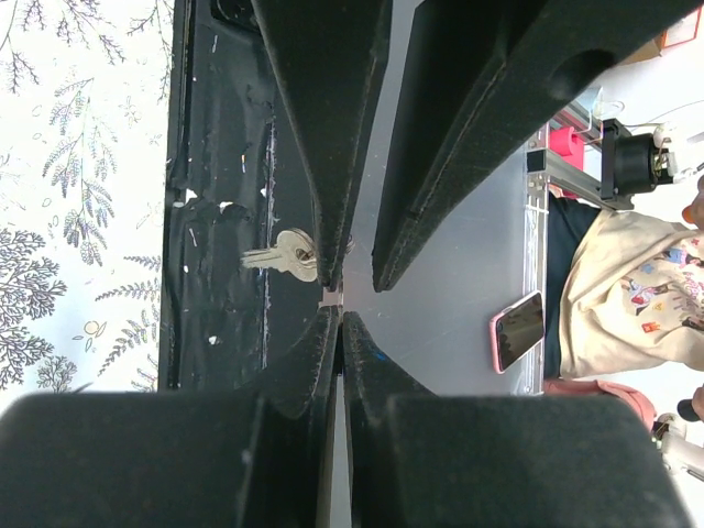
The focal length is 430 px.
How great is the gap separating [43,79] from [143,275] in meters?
0.116

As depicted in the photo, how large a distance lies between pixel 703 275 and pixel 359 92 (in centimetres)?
99.3

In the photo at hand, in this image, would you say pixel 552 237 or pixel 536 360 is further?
pixel 552 237

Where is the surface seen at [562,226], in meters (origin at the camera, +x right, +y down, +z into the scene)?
(0.431, -0.082, 0.844)

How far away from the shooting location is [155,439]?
0.031 metres

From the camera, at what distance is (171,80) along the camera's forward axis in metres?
0.271

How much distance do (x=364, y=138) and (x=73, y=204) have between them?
0.218 m

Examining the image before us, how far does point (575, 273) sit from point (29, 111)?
0.916 metres

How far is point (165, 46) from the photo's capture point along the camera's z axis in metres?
0.268

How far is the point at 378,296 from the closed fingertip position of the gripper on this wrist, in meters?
0.260

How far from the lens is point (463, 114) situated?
7.2 cm

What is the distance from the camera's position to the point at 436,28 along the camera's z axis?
0.085 meters

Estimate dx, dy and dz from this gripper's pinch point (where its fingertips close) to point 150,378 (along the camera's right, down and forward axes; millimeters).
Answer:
(-117, 50, 114)

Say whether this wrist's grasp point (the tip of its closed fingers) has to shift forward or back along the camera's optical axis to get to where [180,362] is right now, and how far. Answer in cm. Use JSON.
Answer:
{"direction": "forward", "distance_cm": 12.9}

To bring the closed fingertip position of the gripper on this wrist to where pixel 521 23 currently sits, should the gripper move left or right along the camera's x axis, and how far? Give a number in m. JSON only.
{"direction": "right", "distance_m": 0.025}

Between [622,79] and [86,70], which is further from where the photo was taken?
[622,79]

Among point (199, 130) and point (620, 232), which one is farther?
point (620, 232)

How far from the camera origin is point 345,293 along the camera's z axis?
37.7 centimetres

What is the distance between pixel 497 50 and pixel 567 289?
936mm

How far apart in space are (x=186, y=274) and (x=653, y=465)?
28.1cm

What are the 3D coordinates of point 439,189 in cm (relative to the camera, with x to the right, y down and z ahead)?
(2.0, -1.6, 9.0)

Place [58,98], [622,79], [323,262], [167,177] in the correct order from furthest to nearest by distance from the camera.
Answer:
[622,79]
[167,177]
[58,98]
[323,262]

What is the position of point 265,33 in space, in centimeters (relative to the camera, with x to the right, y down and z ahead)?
(-1.1, -3.3, 6.0)

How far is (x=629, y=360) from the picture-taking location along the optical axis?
2.865 ft

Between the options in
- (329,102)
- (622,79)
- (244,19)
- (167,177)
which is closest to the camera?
(329,102)

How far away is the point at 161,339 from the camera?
0.882 feet

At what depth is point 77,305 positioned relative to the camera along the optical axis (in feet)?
0.776
